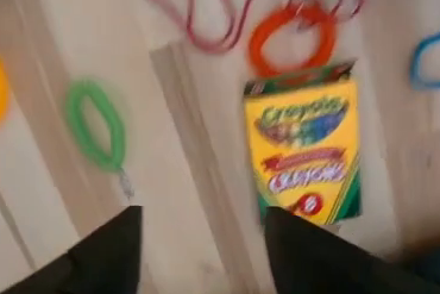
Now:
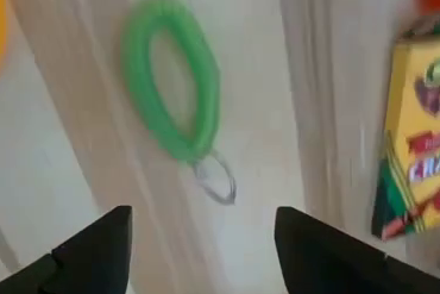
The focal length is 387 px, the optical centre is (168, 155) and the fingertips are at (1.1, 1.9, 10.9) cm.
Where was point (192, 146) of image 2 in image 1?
[110, 163]
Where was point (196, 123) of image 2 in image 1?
[112, 148]
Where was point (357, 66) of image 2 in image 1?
[218, 114]
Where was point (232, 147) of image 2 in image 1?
[138, 163]
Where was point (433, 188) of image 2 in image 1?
[294, 197]
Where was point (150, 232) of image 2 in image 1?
[95, 218]
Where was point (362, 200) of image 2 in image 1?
[246, 203]
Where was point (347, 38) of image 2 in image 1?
[207, 97]
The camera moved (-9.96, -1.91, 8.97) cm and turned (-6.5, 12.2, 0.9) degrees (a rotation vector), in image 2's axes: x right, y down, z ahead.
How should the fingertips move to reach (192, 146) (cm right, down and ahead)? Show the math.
Match in image 1: (110, 163)
Lens distortion: small
With the camera's turn undone = (110, 163) rotated by (6.5, -12.2, -0.9) degrees = (21, 120)
Disparity in x = 21 - 192 = -171 px
Pixels from centre = 21 - 168 = -147 px
Depth = (focal length · move right - pixels from centre · move ahead) / disparity = (387 · (-9.96) - (-147) · 8.97) / (-171) = (-3854.52 - (-1318.59)) / (-171) = -2535.93 / (-171) = 14.8 cm
Right of the camera = (x - centre x) · depth / focal length = (192 - 168) · 14.8 / 387 = 0.9 cm
Down from the camera = (y - centre y) · depth / focal length = (146 - 155) · 14.8 / 387 = -0.3 cm
Offset = (right, down, depth) - fingertips = (0.9, -0.3, 14.8) - (1.1, 1.9, 10.9) = (-0.2, -2.2, 3.9) cm
Between the fingers? no
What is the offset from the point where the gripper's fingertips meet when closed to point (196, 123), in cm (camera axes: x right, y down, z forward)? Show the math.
Match in image 1: (112, 148)
Lens distortion: small
With the camera's turn undone = (112, 148) rotated by (6.5, -12.2, -0.9) degrees = (22, 104)
Disparity in x = 22 - 196 = -174 px
Pixels from centre = 22 - 168 = -146 px
Depth = (focal length · move right - pixels from centre · move ahead) / disparity = (387 · (-9.96) - (-146) · 8.97) / (-174) = (-3854.52 - (-1309.62)) / (-174) = -2544.9 / (-174) = 14.6 cm
Right of the camera = (x - centre x) · depth / focal length = (196 - 168) · 14.6 / 387 = 1.1 cm
Down from the camera = (y - centre y) · depth / focal length = (123 - 155) · 14.6 / 387 = -1.2 cm
Offset = (right, down, depth) - fingertips = (1.1, -1.2, 14.6) - (1.1, 1.9, 10.9) = (0.0, -3.1, 3.7) cm
Between the fingers? no
